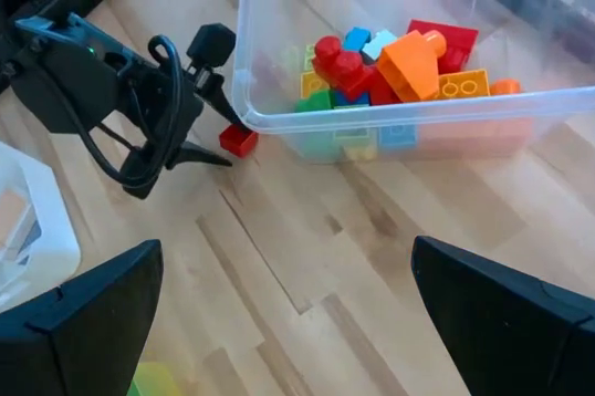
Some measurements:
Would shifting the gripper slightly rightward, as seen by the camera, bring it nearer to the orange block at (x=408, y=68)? Yes
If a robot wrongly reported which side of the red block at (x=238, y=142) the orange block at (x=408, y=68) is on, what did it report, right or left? Left
